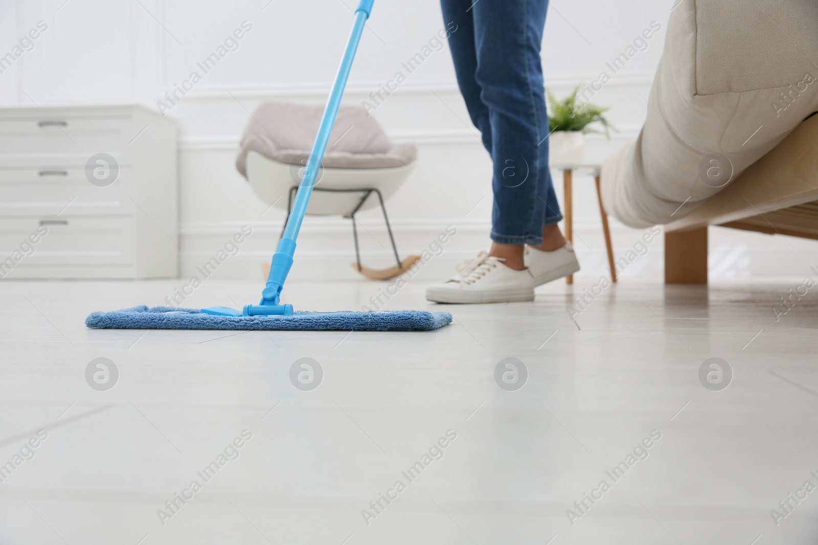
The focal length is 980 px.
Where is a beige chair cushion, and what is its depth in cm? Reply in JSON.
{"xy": [302, 128], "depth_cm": 390.7}
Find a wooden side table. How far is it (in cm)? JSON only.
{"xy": [568, 207], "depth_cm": 334.5}
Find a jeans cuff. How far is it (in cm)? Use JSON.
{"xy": [517, 238], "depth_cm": 219.7}
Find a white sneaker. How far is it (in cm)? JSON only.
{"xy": [484, 283], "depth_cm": 219.3}
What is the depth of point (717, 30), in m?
1.63
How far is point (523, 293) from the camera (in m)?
2.25
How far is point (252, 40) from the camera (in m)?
4.19
